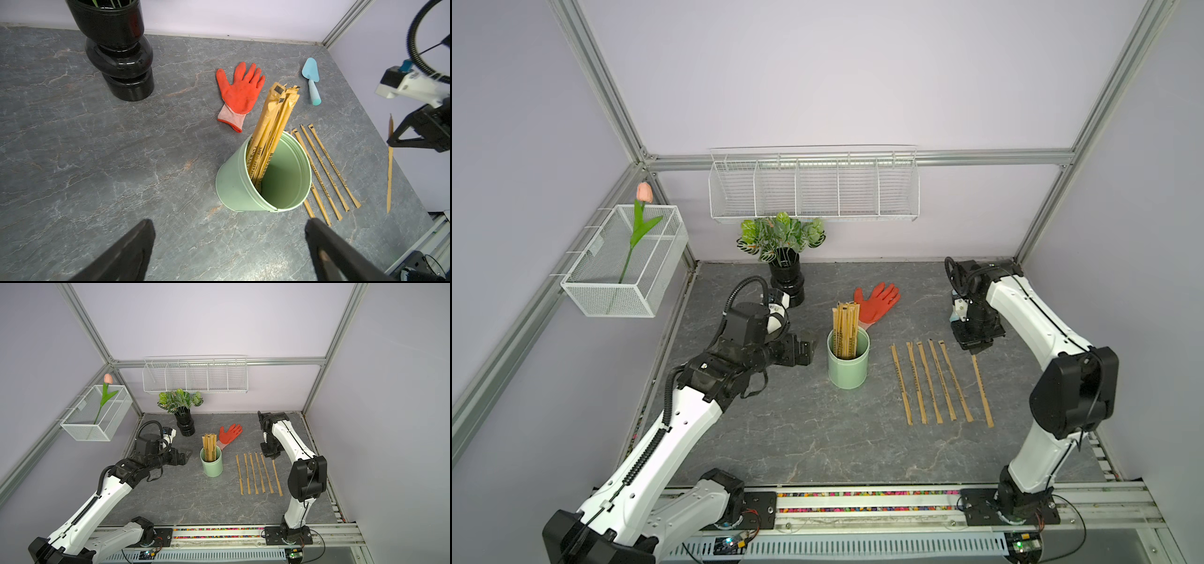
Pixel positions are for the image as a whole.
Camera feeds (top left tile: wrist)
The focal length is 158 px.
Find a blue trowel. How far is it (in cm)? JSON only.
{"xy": [311, 77], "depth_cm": 56.1}
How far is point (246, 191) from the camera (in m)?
0.195
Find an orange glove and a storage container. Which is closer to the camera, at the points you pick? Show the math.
Orange glove: at (239, 90), depth ≈ 43.8 cm
Storage container: at (234, 185), depth ≈ 23.0 cm
Depths: 23.0 < 43.8
Answer: storage container
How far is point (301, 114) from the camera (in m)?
0.493
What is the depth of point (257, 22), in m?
0.546
